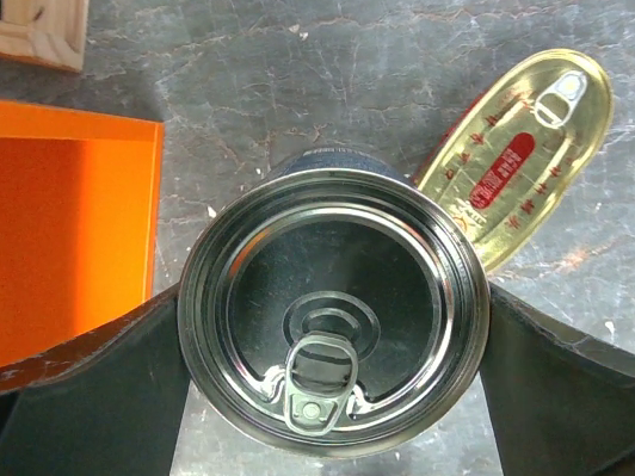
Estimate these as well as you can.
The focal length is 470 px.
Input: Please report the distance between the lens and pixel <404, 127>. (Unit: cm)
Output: 29.8
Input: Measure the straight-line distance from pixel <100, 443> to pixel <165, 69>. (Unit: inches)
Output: 10.4
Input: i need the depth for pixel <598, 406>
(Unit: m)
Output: 0.073
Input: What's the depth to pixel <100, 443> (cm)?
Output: 8.6
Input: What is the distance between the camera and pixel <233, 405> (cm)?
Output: 13.2
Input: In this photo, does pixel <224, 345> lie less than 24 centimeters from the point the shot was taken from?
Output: yes
